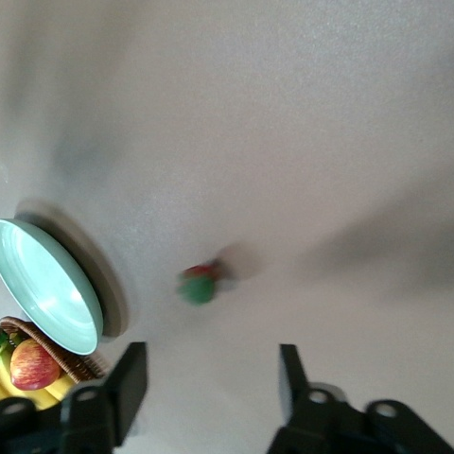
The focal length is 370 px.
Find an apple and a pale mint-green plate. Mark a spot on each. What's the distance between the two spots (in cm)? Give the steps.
Apple: at (33, 368), depth ≈ 51.7 cm
Pale mint-green plate: at (42, 274), depth ≈ 46.4 cm
Difference in the image plane ≈ 14.7 cm
Depth difference = 51.7 - 46.4 = 5.3 cm
Straight-line distance = √(difference in the image plane² + depth difference²) = √(14.7² + 5.3²) = 15.6 cm
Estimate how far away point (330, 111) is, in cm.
18.4
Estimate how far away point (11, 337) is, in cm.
55.7
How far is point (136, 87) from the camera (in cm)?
24.6
